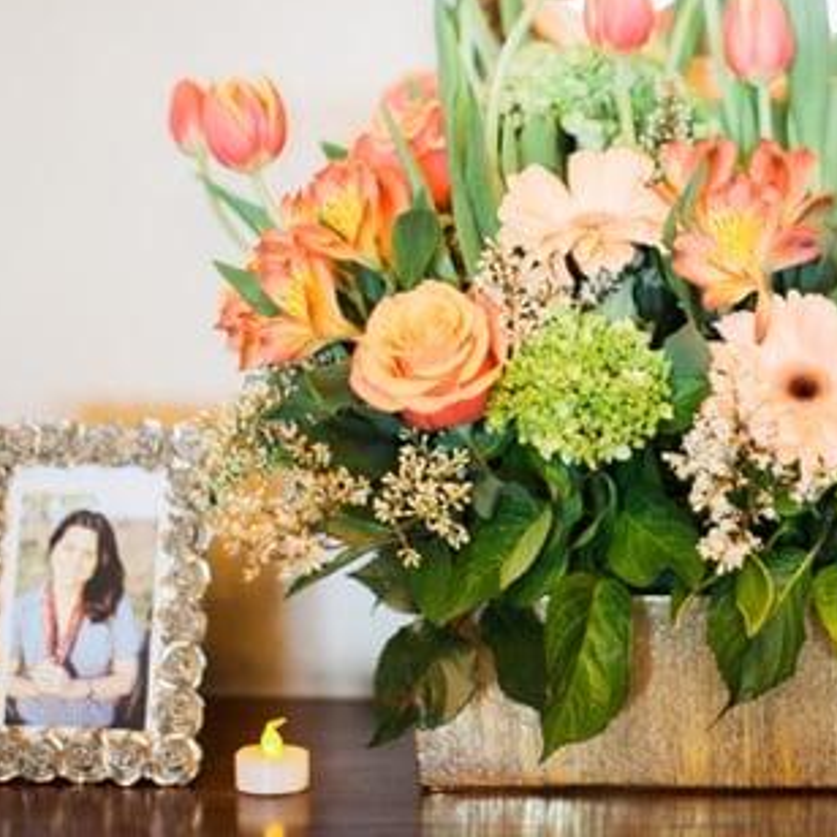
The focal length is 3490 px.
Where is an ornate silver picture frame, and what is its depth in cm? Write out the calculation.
Pixel: (74, 604)
Edge pixels: (63, 778), (88, 425)
Size in pixels = √((88 - 63)² + (778 - 425)²) = 354 px
Actual size ≈ 18.7 cm
Depth = focal length · actual size / size in pixels = 3490 · 18.7 / 354 = 184.4 cm
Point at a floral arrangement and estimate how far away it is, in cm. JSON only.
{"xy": [716, 324], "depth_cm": 170.7}
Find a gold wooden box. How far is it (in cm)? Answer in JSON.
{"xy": [754, 729], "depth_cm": 175.3}
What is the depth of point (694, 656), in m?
1.741
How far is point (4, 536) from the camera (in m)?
1.858
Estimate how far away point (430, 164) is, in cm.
177.1
